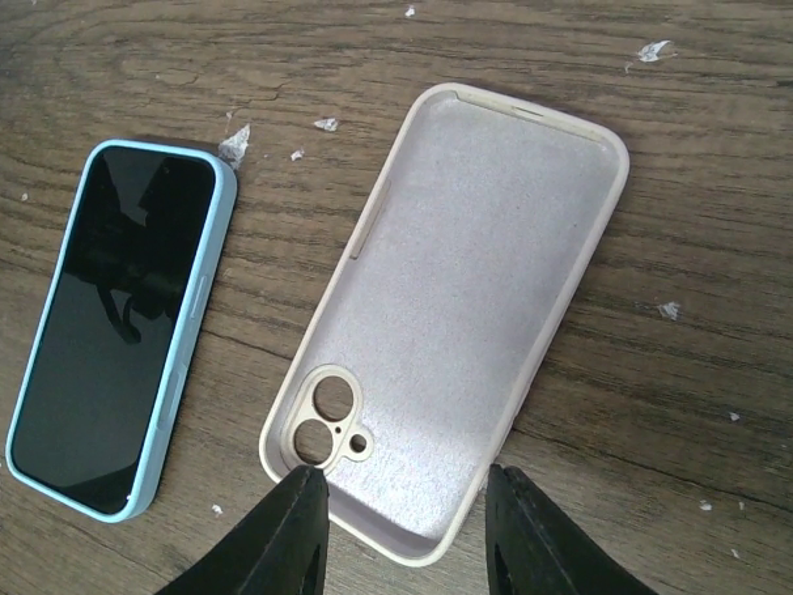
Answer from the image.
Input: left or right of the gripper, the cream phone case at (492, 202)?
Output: right
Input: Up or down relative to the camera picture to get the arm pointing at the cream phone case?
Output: up
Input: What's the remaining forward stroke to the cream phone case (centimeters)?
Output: 10.5
